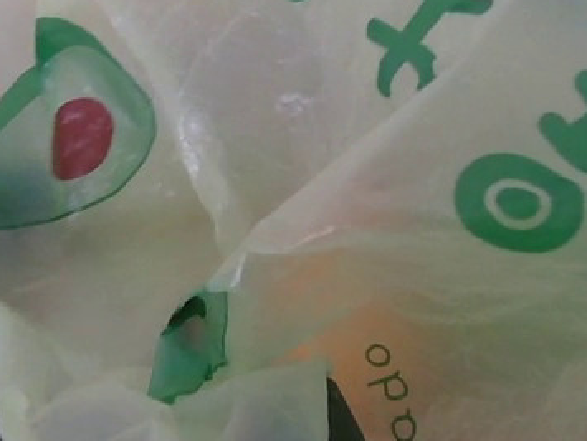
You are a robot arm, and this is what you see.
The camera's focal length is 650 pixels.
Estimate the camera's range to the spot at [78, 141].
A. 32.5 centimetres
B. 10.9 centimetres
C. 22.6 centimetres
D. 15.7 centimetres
D. 15.7 centimetres
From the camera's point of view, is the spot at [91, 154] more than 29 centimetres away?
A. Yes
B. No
B. No
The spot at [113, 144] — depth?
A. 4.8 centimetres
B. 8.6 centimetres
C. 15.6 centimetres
C. 15.6 centimetres
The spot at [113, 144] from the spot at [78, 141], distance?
0.9 centimetres.
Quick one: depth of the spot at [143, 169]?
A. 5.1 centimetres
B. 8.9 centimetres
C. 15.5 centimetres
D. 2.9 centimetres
C. 15.5 centimetres
